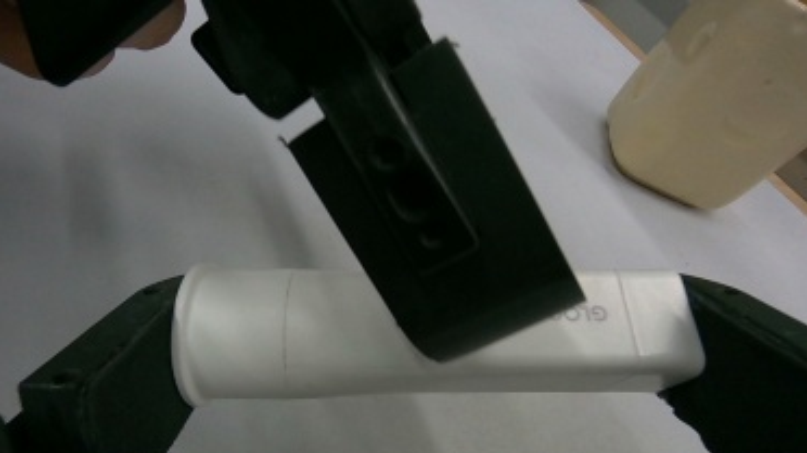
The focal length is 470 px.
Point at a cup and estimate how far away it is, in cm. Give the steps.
Location: (727, 98)
Endpoints: (663, 39), (799, 153)
Size in pixels = sqrt((799 - 663)^2 + (153 - 39)^2) = 177 px
Real size: about 9.5 cm
Depth = focal length * real size / size in pixels = 470 * 9.5 / 177 = 25.2 cm
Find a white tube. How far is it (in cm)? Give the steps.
Location: (361, 330)
Endpoints: (172, 337), (699, 337)
Size in pixels = 699 - 172 = 527 px
Real size: about 8.0 cm
Depth = focal length * real size / size in pixels = 470 * 8.0 / 527 = 7.1 cm
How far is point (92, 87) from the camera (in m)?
0.19
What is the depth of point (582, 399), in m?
0.17
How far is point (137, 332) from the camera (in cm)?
6.4
